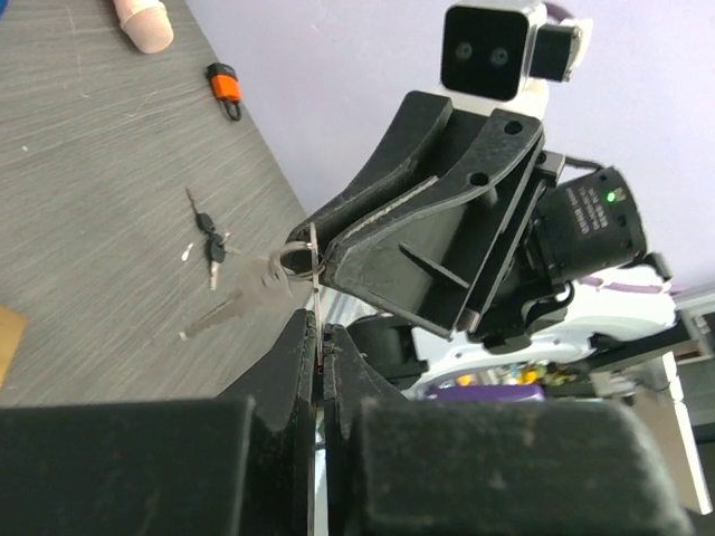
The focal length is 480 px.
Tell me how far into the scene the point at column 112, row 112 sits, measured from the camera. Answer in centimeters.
44.5 cm.
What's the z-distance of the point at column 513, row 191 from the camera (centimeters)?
20.3 cm.
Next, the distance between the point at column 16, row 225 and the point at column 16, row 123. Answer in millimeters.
86 mm.
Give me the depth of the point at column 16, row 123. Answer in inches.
13.8 in.
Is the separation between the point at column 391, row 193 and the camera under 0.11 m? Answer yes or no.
No.
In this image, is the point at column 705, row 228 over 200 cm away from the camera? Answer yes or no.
No.
